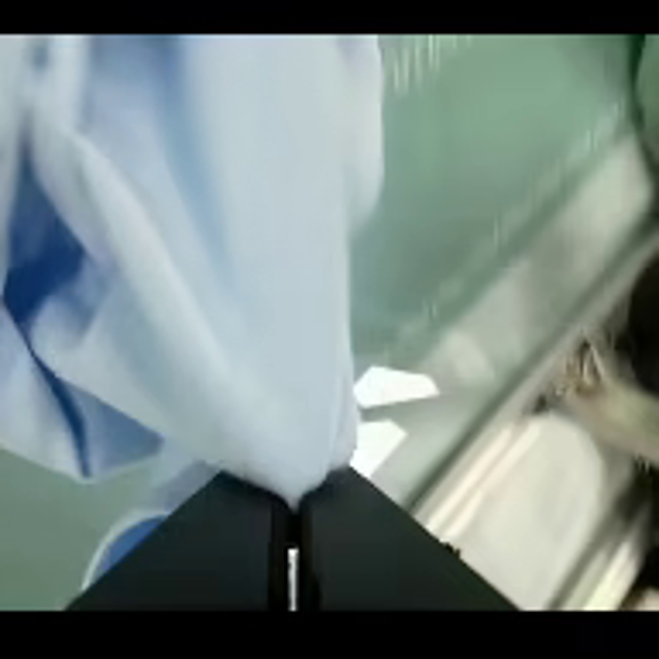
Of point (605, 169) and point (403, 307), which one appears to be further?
point (605, 169)

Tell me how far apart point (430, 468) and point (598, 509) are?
5.94 inches

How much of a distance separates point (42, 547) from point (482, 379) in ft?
0.857

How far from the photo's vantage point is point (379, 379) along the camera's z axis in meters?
0.440

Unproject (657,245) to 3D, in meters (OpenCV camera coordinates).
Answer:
(0.227, -0.058, 0.580)

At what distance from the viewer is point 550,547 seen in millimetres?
518

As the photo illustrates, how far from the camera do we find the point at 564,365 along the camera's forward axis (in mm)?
524

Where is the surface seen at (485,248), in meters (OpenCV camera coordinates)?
(0.091, -0.047, 0.485)

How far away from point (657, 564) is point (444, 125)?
337 mm

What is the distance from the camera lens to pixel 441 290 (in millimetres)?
464

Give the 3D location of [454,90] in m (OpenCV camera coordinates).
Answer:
(0.070, -0.134, 0.465)

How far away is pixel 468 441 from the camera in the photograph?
479mm

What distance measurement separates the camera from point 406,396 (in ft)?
1.480

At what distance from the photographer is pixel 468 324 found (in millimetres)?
478

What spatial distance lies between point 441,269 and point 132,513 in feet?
0.705

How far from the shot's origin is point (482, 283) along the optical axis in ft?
1.586

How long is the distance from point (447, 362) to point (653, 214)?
220 mm

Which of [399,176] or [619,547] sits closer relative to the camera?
[399,176]

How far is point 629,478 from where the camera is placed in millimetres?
562

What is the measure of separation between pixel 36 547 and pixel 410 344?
0.217 meters
